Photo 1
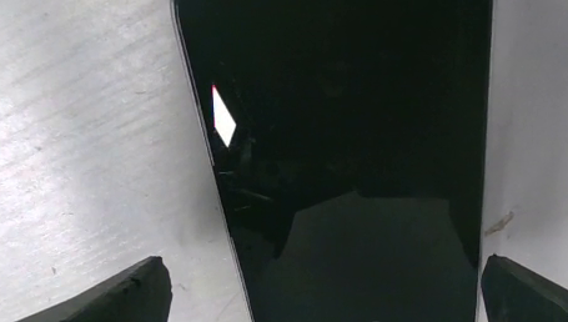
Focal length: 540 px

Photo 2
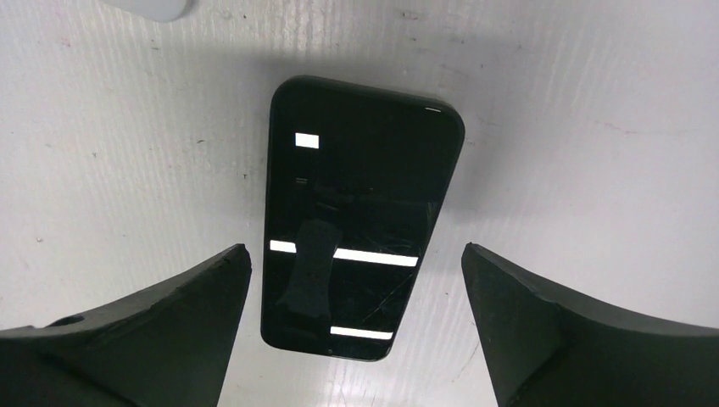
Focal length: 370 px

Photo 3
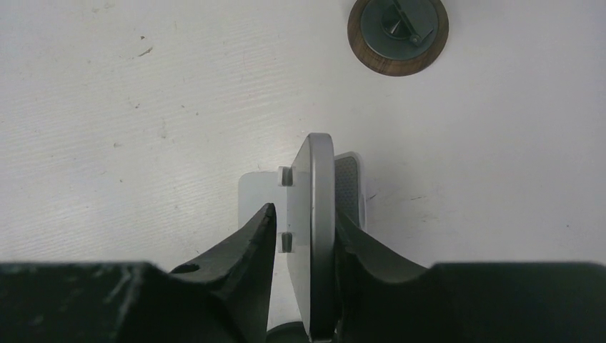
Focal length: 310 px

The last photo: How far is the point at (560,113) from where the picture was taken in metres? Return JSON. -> {"answer_m": 0.276}
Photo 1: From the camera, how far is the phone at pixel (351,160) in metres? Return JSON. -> {"answer_m": 0.141}
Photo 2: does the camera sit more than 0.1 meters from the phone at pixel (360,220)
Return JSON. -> {"answer": true}
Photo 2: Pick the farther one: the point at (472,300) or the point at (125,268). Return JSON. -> {"answer": "point at (125,268)"}
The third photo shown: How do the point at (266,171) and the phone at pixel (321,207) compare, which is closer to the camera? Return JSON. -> {"answer": "phone at pixel (321,207)"}
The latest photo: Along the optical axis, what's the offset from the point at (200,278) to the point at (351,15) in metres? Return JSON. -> {"answer_m": 0.230}
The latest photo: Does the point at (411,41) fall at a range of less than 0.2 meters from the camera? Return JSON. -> {"answer": false}
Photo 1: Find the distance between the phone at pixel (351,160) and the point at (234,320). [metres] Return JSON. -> {"answer_m": 0.073}
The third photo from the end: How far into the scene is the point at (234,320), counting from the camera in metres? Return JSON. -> {"answer_m": 0.177}
